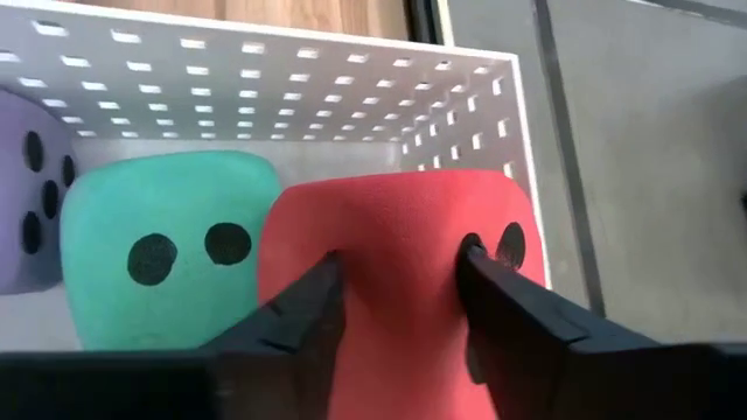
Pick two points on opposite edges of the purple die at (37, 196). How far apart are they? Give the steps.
Actual span ≈ 7.5 cm
Opposite edges: (37, 105), (37, 291)
Span in the image = 291 − 105 = 186 px
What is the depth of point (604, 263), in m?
1.52
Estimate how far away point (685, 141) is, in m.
1.81
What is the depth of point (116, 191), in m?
0.14
